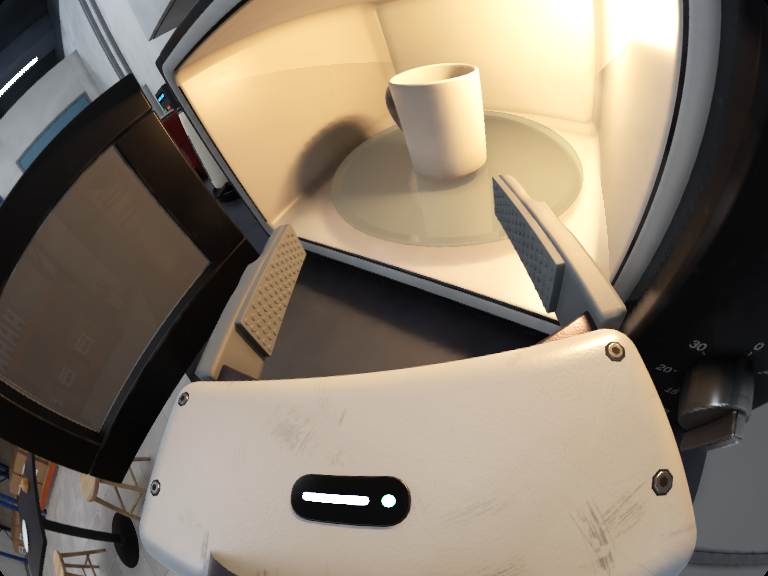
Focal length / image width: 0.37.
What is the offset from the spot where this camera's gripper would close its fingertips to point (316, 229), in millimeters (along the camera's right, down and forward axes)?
(-71, -22, 136)

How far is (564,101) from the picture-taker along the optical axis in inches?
10.14

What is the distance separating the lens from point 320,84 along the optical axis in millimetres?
278

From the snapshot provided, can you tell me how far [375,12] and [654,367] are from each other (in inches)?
19.08

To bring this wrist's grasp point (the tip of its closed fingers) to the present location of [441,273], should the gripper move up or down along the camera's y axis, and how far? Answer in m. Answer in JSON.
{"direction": "down", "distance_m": 0.026}

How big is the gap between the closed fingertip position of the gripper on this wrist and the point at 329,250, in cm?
13.0

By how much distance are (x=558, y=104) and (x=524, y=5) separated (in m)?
0.135

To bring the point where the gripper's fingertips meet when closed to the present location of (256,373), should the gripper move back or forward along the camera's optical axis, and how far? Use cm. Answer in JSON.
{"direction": "back", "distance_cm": 4.1}

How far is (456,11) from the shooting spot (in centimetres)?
23.0

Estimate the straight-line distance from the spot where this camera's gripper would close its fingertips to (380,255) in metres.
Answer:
0.090

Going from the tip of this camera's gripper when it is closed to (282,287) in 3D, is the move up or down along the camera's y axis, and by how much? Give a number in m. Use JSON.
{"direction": "down", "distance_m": 0.036}

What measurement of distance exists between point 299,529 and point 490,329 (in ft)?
0.667

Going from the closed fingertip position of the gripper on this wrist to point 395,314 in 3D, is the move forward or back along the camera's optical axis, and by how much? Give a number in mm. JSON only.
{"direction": "forward", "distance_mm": 102}

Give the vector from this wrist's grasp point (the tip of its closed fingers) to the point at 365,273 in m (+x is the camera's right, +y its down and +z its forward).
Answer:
(-0.020, 0.023, 0.116)

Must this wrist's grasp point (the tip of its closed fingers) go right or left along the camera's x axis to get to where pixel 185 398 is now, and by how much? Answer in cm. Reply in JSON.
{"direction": "left", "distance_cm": 5.3}

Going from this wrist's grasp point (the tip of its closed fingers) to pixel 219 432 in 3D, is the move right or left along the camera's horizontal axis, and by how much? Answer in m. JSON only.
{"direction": "left", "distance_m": 0.038}

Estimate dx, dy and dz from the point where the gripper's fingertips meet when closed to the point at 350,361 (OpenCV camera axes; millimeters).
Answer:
(-31, 96, 87)

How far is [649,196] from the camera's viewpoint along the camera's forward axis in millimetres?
69

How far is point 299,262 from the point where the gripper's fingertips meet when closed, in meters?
0.054

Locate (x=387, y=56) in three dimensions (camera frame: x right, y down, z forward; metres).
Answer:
(0.005, -0.345, 0.331)
